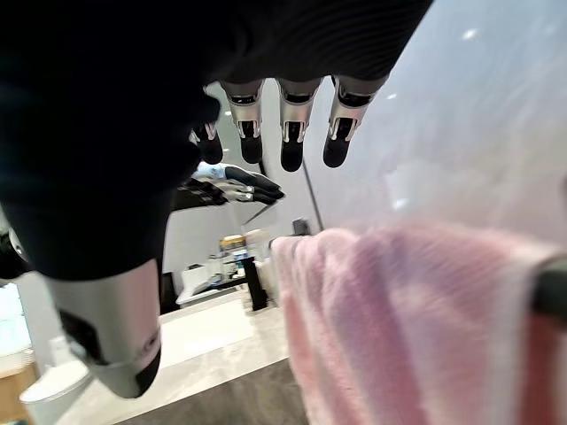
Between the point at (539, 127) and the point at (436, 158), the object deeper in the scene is the point at (436, 158).
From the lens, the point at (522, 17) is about 6.3 inches away.
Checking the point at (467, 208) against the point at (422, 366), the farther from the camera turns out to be the point at (467, 208).
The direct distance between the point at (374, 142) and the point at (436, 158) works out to 3.7 inches.
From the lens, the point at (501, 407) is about 4.4 inches away.
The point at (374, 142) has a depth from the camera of 12.7 inches.
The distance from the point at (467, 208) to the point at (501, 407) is 5.9 inches.
